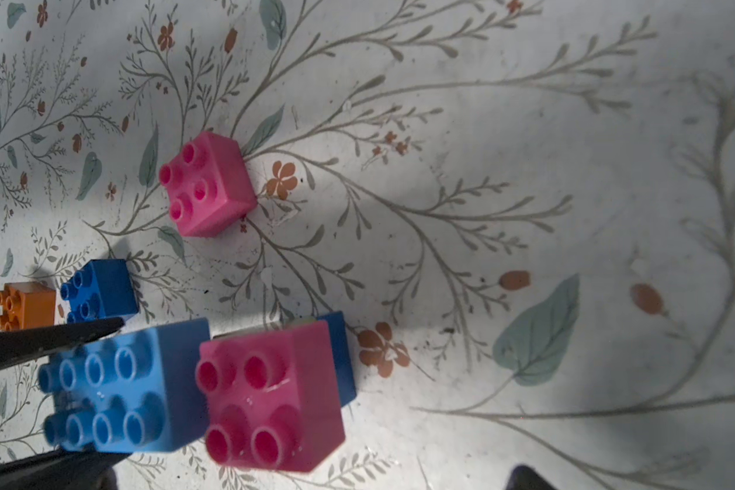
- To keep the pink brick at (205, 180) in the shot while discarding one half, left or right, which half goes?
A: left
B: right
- B
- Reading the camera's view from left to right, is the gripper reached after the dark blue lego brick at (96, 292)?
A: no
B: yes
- B
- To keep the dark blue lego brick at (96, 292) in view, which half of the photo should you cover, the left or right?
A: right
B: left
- A
